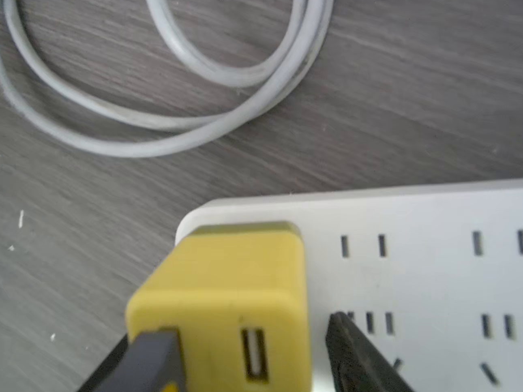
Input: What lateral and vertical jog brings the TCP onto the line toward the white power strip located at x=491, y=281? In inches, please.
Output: Shift it 3.1 in right and 0.7 in up.
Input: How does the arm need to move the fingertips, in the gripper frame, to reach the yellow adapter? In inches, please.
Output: Estimate: 0.2 in left, 1.4 in up and 0.7 in back.
